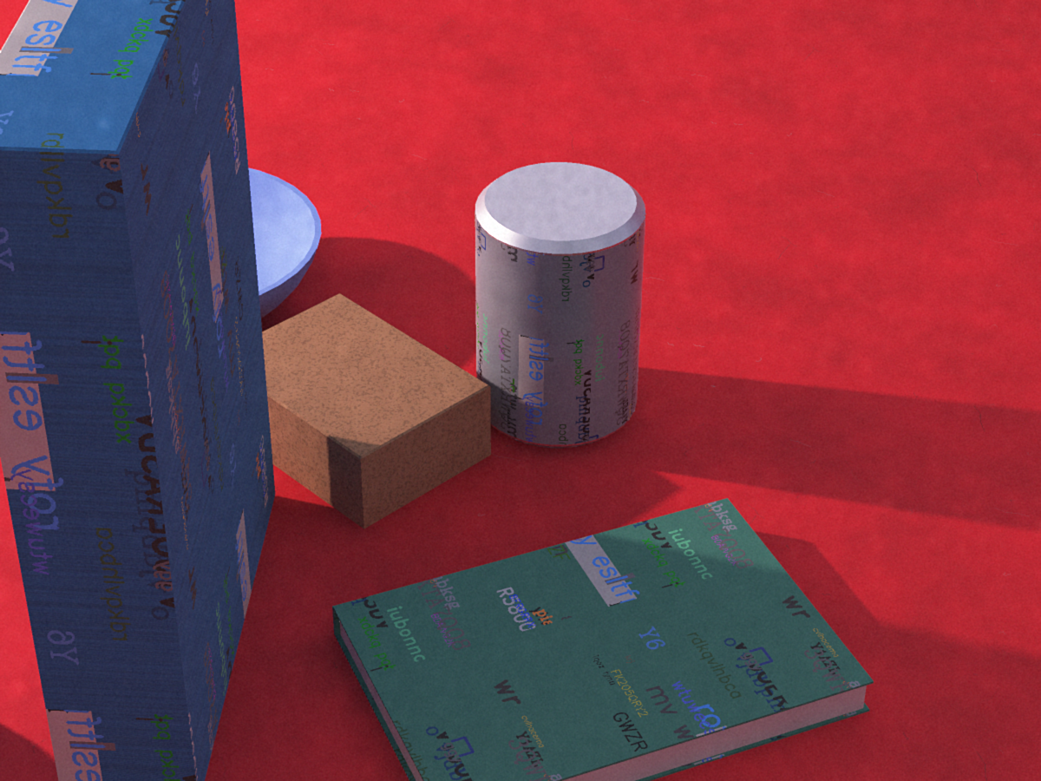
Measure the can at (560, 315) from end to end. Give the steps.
Actual size ~ 12.7 cm
Edge pixels: (560, 162), (560, 447)
Size in the image = 447 - 162 = 285 px
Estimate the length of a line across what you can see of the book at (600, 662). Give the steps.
Actual size ~ 17.8 cm
Edge pixels: (380, 723), (812, 605)
Size in the image = sqrt((812 - 380)**2 + (723 - 605)**2) = 448 px
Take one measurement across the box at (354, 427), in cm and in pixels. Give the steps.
Actual size ~ 8.5 cm
Edge pixels: (314, 493), (410, 337)
Size in the image = sqrt((410 - 314)**2 + (493 - 337)**2) = 183 px
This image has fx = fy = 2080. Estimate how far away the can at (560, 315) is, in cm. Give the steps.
Depth = focal length * actual size / size in the image = 2080 * 12.7 / 285 = 92.7 cm
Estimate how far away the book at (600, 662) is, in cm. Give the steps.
Depth = focal length * actual size / size in the image = 2080 * 17.8 / 448 = 82.6 cm
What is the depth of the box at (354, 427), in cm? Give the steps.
Depth = focal length * actual size / size in the image = 2080 * 8.5 / 183 = 96.6 cm
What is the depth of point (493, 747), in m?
0.766
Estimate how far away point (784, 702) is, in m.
0.786
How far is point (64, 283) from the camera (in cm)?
63.1
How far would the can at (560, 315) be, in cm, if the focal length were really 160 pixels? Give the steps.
Depth = focal length * actual size / size in the image = 160 * 12.7 / 285 = 7.1 cm
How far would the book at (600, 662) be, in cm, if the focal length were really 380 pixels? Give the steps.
Depth = focal length * actual size / size in the image = 380 * 17.8 / 448 = 15.1 cm
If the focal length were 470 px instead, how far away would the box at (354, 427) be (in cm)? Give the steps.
Depth = focal length * actual size / size in the image = 470 * 8.5 / 183 = 21.8 cm
